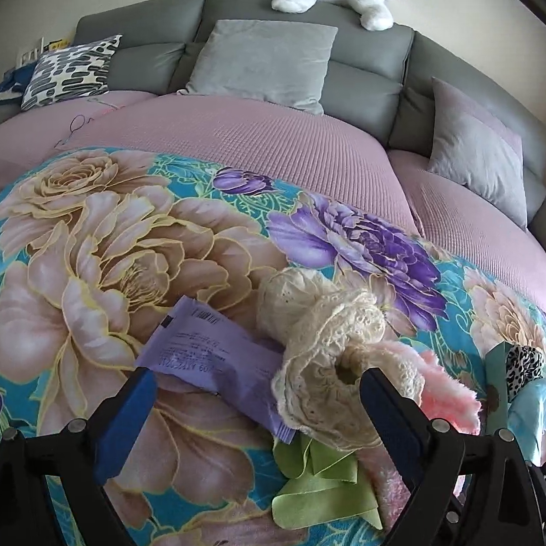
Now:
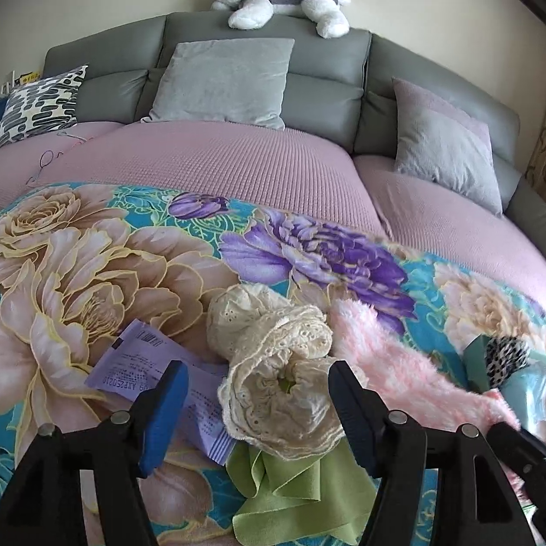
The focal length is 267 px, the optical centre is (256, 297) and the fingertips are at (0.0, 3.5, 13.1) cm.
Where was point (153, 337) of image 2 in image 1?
[208, 315]
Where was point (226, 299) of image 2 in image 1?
[282, 280]
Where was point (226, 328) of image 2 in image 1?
[282, 309]
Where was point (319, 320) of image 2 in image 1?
[373, 304]
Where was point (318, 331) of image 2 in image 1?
[373, 316]
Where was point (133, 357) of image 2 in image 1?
[192, 336]
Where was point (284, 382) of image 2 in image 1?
[342, 370]
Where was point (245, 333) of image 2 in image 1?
[301, 320]
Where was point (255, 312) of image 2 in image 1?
[310, 296]
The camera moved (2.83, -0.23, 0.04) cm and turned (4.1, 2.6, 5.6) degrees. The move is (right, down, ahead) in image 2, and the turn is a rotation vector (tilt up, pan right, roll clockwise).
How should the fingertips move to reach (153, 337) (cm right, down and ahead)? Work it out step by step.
Same point in image 1: (208, 315)
Lens distortion: too large to triangulate
Depth ≈ 16.2 cm
Right of the camera ≈ -6.7 cm
Down from the camera ≈ 2.6 cm
From the fingertips = (right, down, depth) - fingertips = (-6.7, 2.6, 16.2) - (0.0, 3.5, 13.1) = (-6.7, -0.9, 3.1) cm
Is that point where the fingertips would close? no
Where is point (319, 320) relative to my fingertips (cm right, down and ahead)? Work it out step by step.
Same point in image 1: (373, 304)
Lens distortion: too large to triangulate
Depth ≈ 14.3 cm
Right of the camera = (x - centre x) * depth / focal length = (319 - 256) * 14.3 / 267 = 3.4 cm
Down from the camera = (y - centre y) * depth / focal length = (320 - 297) * 14.3 / 267 = 1.2 cm
From the fingertips = (right, down, depth) - fingertips = (3.4, 1.2, 14.3) - (0.0, 3.5, 13.1) = (3.4, -2.3, 1.2) cm
Is that point where the fingertips would close? no
